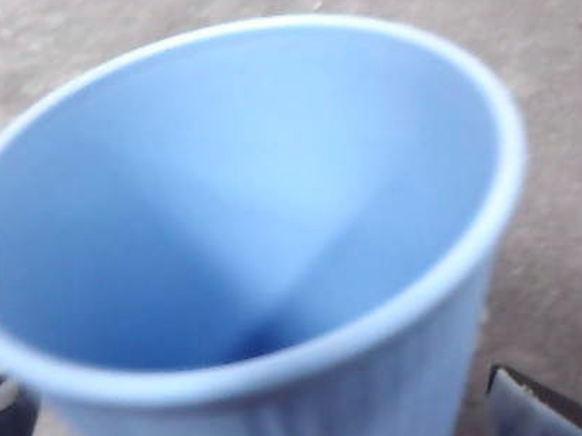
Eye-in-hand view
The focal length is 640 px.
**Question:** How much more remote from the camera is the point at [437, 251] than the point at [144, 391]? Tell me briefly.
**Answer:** 43 mm, approximately.

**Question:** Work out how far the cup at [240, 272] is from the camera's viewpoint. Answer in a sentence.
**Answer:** Its depth is about 151 mm.

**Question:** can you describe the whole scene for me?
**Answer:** a light blue cup fills most of the view, seen from above at an angle so you can look down inside it. the gripper's fingers poke in at the bottom corners, and there's a plain grayish-brown surface behind. the picture is a bit blurry.

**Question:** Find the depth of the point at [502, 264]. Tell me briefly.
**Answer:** Maybe 209 mm.

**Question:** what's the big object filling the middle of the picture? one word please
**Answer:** cup

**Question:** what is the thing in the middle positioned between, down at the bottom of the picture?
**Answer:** it's between the two gripper fingers at the bottom corners.

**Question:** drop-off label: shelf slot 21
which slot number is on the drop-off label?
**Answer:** slot 21

